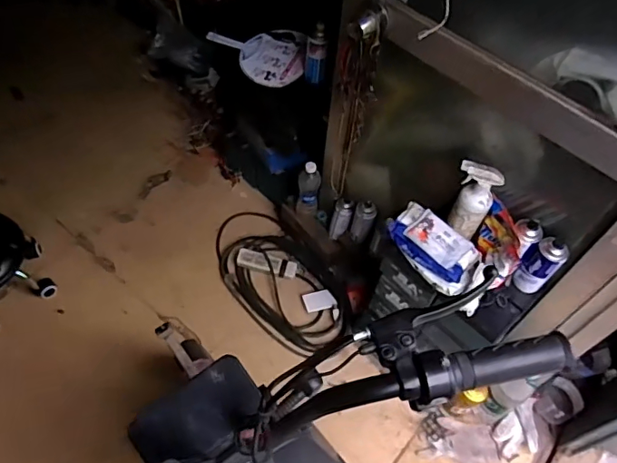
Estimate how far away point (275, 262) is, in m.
1.643
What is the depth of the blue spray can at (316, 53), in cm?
137.9
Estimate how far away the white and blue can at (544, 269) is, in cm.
107.2
